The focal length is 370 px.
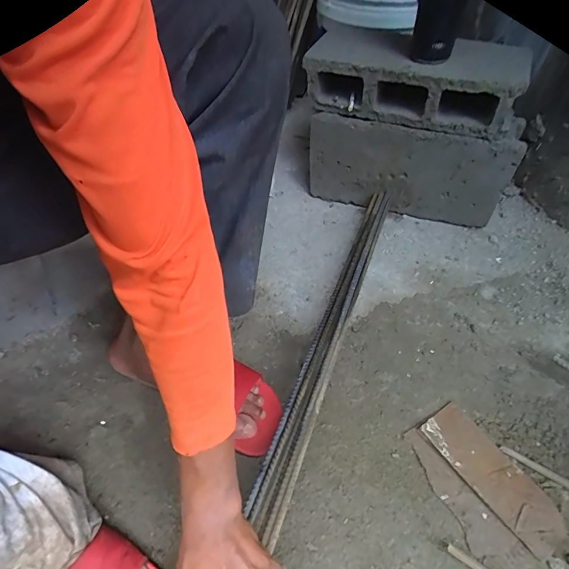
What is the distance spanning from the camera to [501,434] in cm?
55.3

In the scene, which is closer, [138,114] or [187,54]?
[138,114]

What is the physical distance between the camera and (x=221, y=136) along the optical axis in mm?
316

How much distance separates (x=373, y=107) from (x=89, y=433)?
2.519 ft

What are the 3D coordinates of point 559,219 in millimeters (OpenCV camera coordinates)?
(604, -142, 810)

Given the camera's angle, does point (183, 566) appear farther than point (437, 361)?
No

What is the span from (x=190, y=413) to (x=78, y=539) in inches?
8.77

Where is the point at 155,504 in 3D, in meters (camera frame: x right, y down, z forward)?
(-0.171, 0.292, 0.489)

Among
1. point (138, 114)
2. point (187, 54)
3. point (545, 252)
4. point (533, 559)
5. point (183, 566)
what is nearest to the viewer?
point (138, 114)

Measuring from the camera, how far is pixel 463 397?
587mm

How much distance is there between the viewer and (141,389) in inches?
23.13

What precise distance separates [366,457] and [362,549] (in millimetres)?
111

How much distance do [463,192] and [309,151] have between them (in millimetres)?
349

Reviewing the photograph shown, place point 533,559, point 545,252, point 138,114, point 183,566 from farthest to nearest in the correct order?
1. point 545,252
2. point 533,559
3. point 183,566
4. point 138,114

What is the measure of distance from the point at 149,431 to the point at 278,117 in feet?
1.560

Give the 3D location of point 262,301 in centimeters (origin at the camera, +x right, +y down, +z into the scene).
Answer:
(-4.2, 3.3, 70.5)

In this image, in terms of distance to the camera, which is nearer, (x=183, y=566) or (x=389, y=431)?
(x=183, y=566)

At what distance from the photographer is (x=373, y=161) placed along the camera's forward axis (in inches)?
32.01

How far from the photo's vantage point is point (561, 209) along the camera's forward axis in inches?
31.09

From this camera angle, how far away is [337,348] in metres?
0.573

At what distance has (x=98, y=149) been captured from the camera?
0.722 ft

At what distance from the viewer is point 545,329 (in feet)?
2.141

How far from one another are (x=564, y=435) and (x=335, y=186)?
2.041 feet
